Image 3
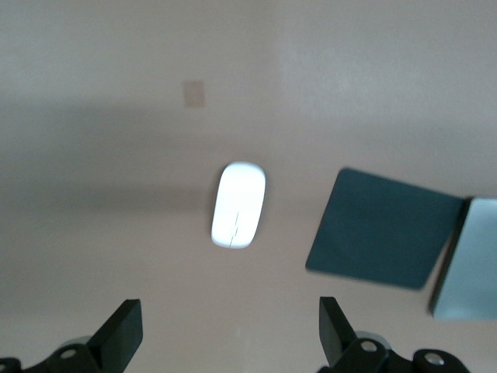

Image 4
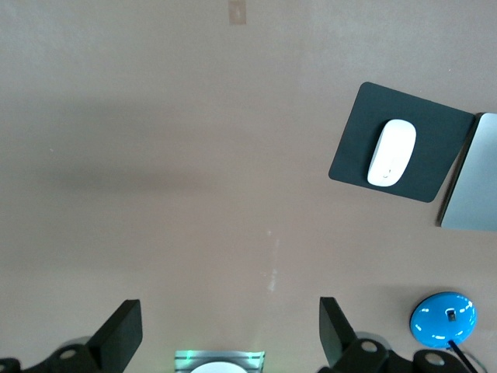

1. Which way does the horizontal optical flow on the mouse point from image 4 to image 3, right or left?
left
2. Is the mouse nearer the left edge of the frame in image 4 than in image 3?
no
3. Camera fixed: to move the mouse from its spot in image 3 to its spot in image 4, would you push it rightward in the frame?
yes
